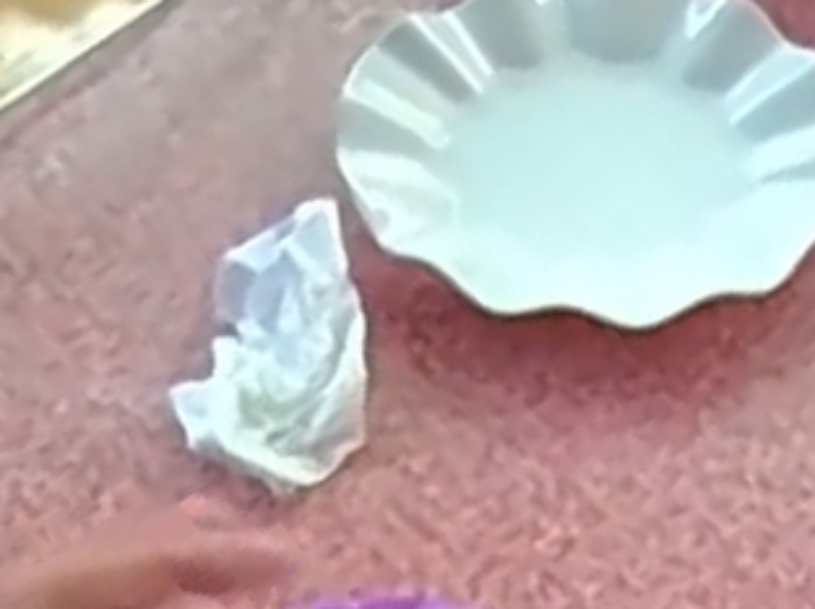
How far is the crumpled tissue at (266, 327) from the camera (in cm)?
57.0
